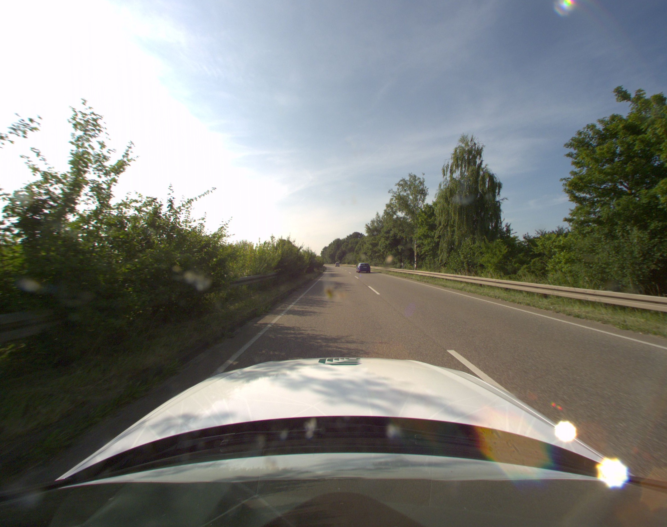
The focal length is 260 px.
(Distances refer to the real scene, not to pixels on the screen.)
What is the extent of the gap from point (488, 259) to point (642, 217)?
8164 millimetres

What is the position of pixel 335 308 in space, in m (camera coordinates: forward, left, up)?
(8.50, -0.09, -1.48)

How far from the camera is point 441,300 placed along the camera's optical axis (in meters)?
9.83

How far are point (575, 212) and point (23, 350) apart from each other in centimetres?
1617

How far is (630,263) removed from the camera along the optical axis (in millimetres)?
8519

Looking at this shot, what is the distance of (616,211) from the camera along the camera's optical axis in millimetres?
8529

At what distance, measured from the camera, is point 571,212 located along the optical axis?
36.1ft

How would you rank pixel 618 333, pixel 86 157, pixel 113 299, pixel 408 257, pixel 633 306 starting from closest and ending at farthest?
pixel 86 157, pixel 113 299, pixel 618 333, pixel 633 306, pixel 408 257

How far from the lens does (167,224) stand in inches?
215

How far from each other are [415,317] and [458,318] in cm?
112

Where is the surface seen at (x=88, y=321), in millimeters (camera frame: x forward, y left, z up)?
(3562, 3364, -787)

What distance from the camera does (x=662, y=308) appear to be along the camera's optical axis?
5.29 meters

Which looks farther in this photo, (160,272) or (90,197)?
(160,272)

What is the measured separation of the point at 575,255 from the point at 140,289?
1443 cm

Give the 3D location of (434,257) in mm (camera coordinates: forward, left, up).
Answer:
(34240, -13599, 778)

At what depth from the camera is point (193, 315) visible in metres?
6.22

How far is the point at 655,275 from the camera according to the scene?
9113 millimetres

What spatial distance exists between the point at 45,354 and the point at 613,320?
10304 mm

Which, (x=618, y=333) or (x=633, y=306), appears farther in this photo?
(x=633, y=306)

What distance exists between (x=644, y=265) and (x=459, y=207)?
12.8 metres

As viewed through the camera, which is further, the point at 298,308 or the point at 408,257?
the point at 408,257

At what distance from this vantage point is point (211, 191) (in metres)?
5.15

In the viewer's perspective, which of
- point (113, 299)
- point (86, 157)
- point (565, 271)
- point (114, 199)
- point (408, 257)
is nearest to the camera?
point (86, 157)
